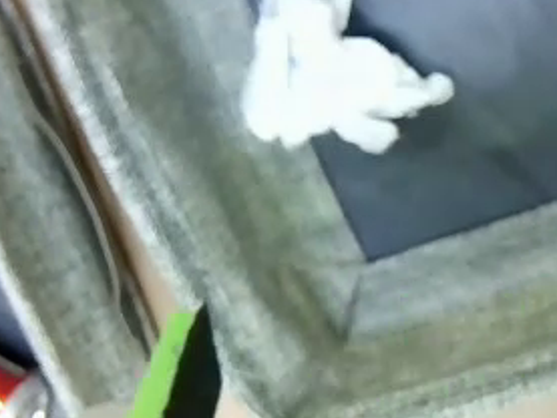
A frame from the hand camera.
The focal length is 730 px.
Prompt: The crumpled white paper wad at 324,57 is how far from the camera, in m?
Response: roughly 0.268 meters

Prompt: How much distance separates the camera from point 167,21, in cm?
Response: roughly 27.2 centimeters

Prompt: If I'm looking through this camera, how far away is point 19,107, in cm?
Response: roughly 28.2 centimeters

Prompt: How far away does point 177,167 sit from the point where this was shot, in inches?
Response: roughly 9.7 inches

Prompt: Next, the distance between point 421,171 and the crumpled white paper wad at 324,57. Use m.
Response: roughly 0.062 meters

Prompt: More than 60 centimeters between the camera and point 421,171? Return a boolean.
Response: false

